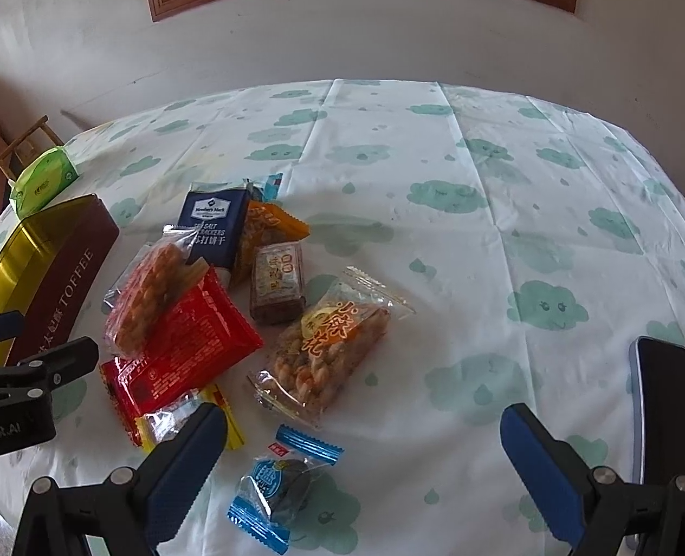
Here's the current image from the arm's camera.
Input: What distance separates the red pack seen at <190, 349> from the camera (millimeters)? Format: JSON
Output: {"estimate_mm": 169}
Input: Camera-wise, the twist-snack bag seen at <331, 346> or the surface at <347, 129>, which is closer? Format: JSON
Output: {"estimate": "twist-snack bag seen at <331, 346>"}
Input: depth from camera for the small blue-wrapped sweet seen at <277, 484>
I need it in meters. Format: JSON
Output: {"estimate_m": 0.127}
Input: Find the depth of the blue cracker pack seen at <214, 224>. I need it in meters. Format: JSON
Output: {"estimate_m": 0.214}
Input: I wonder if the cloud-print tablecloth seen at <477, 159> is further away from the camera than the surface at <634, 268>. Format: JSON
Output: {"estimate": true}
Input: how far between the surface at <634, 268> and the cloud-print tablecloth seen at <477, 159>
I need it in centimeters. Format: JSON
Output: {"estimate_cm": 19.5}
